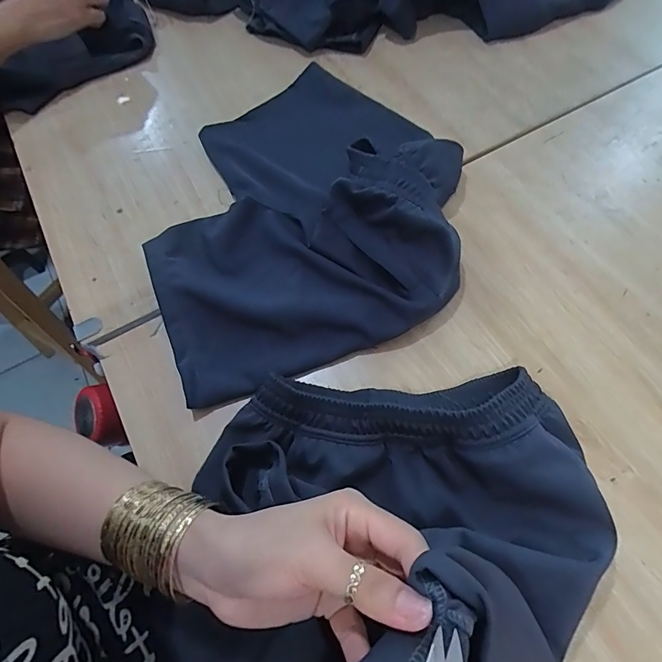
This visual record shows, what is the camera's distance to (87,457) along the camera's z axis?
300mm

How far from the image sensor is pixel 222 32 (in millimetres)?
693

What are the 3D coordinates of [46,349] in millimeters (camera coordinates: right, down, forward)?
(-833, 55, 1272)

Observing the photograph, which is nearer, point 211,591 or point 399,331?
point 211,591

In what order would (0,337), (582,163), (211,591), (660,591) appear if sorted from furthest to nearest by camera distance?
(0,337) → (582,163) → (660,591) → (211,591)

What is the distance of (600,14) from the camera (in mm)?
653

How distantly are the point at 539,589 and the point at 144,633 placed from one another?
288mm

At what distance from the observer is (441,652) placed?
0.172 m

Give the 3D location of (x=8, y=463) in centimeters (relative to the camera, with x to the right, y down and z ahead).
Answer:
(-21.2, 8.7, 28.6)

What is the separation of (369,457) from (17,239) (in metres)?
0.709

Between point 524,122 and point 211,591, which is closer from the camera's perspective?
point 211,591

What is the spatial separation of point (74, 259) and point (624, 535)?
61.1 cm

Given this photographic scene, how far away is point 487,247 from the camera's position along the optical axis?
1.528ft

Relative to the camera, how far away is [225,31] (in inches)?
27.30

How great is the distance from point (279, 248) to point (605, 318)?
0.351 meters

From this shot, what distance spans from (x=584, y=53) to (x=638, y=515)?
0.624 meters

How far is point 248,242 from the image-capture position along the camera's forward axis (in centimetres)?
49.9

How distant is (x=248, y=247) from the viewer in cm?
49.6

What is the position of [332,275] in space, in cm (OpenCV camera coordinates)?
(0.2, -5.8, 44.7)

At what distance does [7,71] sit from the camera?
0.623 m

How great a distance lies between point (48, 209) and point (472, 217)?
0.523 metres

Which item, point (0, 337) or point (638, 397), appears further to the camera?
point (0, 337)

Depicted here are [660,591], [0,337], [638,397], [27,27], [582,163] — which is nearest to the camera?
[660,591]
